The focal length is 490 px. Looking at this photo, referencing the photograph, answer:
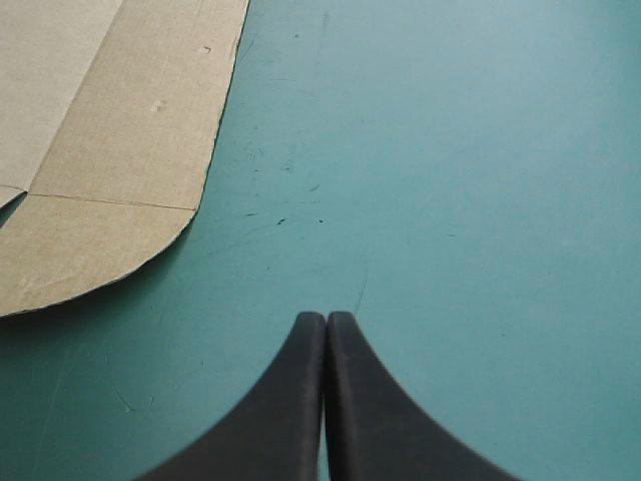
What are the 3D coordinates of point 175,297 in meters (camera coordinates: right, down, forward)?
(-0.075, 0.042, 0.261)

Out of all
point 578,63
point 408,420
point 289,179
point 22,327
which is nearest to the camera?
point 408,420

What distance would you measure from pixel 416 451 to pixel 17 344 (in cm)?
23.8

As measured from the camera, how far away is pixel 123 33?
0.379m

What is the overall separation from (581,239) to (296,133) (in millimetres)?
189

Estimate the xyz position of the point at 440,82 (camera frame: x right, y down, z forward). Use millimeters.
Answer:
(91, -102, 375)

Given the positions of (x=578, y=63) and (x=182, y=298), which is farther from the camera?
(x=578, y=63)

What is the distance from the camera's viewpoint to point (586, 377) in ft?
0.823

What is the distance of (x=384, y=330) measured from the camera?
0.258 m

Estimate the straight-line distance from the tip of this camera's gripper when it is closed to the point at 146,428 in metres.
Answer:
0.143

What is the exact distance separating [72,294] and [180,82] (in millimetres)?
172

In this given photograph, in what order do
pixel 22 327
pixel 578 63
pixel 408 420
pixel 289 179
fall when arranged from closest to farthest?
1. pixel 408 420
2. pixel 22 327
3. pixel 289 179
4. pixel 578 63

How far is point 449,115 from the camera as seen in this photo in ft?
1.163

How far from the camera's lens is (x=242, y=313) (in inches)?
10.16

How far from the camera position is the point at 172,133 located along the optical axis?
32.4 centimetres

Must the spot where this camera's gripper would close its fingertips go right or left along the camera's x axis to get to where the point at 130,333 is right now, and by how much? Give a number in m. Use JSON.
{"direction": "left", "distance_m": 0.095}

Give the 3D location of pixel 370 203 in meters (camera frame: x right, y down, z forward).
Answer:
(0.031, -0.008, 0.304)

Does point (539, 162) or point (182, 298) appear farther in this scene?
point (539, 162)

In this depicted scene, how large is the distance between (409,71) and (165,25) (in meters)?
0.193

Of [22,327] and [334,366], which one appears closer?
[334,366]

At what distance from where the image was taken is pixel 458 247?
0.290m

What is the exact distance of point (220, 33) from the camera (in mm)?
390

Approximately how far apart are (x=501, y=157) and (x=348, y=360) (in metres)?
0.276

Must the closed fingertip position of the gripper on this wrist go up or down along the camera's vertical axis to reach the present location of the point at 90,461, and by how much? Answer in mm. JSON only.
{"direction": "down", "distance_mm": 73}

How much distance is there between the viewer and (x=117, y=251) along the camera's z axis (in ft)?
0.870

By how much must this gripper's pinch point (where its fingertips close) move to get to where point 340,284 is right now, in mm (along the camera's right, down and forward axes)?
(10, 5, 149)
